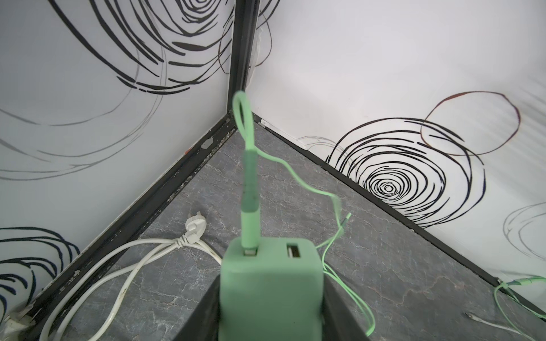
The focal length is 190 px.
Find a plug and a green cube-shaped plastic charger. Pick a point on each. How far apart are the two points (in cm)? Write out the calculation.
Plug: at (196, 223), depth ≈ 30.7 cm
Green cube-shaped plastic charger: at (272, 284), depth ≈ 7.2 cm
Difference in the image plane ≈ 12.6 cm
Depth difference = 30.7 - 7.2 = 23.5 cm
Straight-line distance = sqrt(difference in the image plane^2 + depth difference^2) = sqrt(12.6^2 + 23.5^2) = 26.7 cm
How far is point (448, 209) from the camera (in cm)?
43.5
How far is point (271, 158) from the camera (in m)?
0.429
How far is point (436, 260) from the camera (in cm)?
44.0
